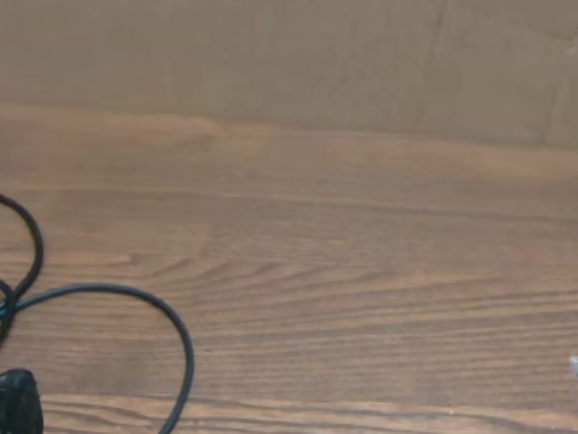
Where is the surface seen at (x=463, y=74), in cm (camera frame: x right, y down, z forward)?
(18.6, -15.2, 58.8)

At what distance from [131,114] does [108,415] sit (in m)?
0.39

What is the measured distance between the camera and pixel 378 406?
0.995 feet

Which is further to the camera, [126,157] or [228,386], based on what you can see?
[126,157]

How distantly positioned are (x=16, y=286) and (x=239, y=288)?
13.9cm

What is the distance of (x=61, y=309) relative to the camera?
352 mm

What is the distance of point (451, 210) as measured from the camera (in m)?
0.48

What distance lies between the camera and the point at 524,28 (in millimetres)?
563

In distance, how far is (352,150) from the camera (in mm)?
571

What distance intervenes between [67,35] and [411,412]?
0.49 m

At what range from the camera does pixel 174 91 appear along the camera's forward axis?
1.973 ft

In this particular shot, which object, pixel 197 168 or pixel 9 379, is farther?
pixel 197 168

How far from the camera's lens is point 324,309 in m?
0.37

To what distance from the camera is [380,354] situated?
0.34 m

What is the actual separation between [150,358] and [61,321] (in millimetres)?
62

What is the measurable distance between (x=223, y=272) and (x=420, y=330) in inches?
5.38

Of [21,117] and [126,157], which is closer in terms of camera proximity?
[126,157]

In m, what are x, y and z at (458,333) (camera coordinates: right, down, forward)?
(0.108, 0.074, 0.355)

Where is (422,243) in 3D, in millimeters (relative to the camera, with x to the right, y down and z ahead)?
(105, 20, 440)

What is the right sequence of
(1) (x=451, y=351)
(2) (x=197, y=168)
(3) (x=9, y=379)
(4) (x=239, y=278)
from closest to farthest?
(3) (x=9, y=379), (1) (x=451, y=351), (4) (x=239, y=278), (2) (x=197, y=168)

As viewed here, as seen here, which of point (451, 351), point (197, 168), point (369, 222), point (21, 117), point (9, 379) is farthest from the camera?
point (21, 117)

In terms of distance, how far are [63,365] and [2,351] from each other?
3.6cm

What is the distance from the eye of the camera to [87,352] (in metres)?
0.32
